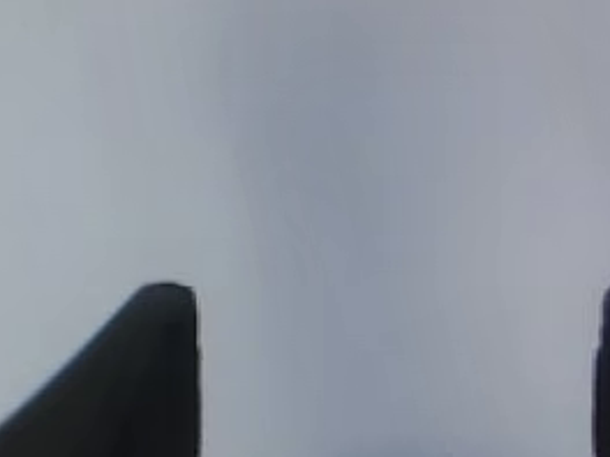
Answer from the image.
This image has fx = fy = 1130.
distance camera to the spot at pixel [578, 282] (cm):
33.5
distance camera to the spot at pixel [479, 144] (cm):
32.2
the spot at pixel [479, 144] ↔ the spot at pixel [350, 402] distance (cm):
8.1
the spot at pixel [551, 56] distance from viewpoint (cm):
32.1
